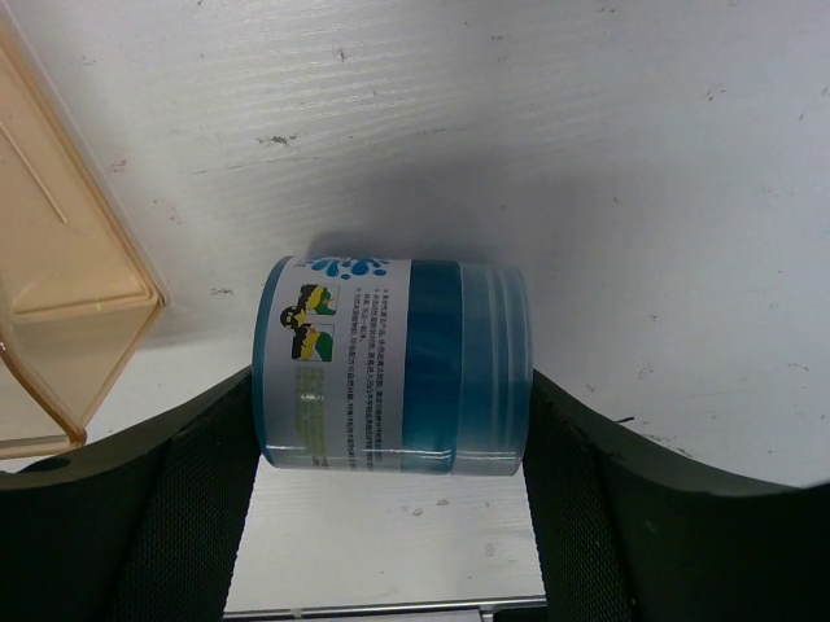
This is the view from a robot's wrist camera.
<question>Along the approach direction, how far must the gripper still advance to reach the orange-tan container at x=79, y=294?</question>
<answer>4.2 cm.</answer>
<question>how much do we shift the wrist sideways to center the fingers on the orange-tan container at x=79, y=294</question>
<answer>Left by 11.8 cm.</answer>
